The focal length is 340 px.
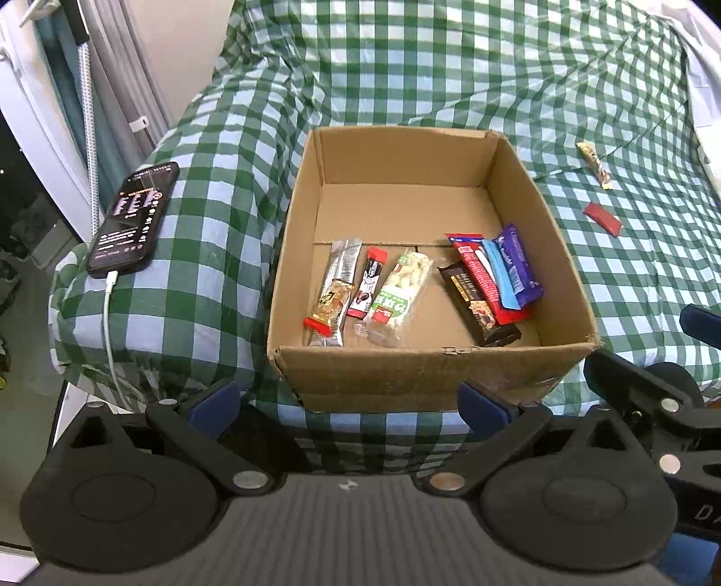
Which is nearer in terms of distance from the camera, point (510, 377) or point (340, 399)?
point (510, 377)

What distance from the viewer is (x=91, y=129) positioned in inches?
18.66

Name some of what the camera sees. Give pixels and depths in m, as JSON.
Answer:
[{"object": "green checked cover", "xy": [450, 67], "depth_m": 0.549}, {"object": "cardboard box", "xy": [428, 360], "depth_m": 0.238}, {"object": "dark bar", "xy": [480, 302], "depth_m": 0.346}, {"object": "nut pack", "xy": [399, 293], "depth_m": 0.347}, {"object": "red packet", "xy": [603, 218], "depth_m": 0.461}, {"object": "pale bar", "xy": [595, 164], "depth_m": 0.516}]

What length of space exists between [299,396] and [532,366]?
213mm

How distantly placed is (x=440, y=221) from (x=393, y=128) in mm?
145

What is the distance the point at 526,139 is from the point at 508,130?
0.04m

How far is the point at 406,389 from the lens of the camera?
0.28m

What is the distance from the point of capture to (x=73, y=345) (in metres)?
0.22

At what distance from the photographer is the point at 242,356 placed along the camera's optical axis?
321 millimetres

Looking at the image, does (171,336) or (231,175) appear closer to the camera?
(171,336)

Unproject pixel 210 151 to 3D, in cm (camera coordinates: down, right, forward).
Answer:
(-18.6, -17.5, 36.5)

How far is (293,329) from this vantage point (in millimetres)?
305

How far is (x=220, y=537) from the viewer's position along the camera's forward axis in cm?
4.1

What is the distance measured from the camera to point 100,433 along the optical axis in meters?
0.07

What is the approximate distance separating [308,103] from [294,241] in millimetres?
412

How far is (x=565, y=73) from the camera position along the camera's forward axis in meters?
0.47

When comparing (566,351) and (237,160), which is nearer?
(566,351)

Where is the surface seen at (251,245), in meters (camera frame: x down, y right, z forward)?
(-0.062, -0.111, 0.364)
